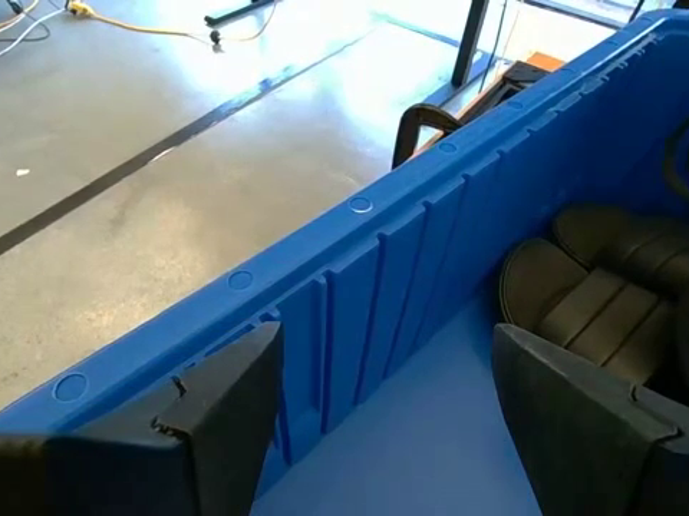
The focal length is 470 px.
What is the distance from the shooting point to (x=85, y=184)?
174.3 centimetres

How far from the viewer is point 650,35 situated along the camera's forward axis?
0.29m

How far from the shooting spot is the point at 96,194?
67.42 inches

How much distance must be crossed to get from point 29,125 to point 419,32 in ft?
6.92

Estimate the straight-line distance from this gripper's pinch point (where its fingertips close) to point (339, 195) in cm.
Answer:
170.5

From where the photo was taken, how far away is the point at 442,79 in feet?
7.98

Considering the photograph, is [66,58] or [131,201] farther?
[66,58]

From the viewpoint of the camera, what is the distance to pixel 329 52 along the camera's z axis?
254.3cm

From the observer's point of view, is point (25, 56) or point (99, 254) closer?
point (99, 254)

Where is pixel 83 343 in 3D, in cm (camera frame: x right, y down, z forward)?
(-74.0, 24.3, 131.4)

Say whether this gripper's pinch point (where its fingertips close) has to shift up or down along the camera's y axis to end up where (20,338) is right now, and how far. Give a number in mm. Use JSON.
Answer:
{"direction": "down", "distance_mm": 210}

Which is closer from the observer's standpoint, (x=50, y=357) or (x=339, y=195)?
(x=50, y=357)

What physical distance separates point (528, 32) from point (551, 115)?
9.659 ft

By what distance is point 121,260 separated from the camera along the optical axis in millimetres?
1517

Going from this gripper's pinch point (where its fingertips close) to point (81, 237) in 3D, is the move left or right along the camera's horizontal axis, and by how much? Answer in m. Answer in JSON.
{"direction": "left", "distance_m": 0.903}

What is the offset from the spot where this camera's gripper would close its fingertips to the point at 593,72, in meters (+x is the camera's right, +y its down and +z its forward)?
(0.127, -0.123, 0.146)

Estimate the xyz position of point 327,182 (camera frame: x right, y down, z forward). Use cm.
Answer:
(-6.4, -29.7, 184.1)

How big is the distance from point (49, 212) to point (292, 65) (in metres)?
1.40

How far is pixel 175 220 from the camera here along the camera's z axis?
1651 millimetres

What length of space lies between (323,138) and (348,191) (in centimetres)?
35.6

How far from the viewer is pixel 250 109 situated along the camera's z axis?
214.1 centimetres

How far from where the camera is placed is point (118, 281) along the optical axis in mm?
1460

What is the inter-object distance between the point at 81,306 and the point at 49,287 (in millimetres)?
138

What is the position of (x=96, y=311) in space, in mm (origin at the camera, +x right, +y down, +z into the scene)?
(-739, 161, 1384)

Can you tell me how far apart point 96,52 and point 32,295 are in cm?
156.6
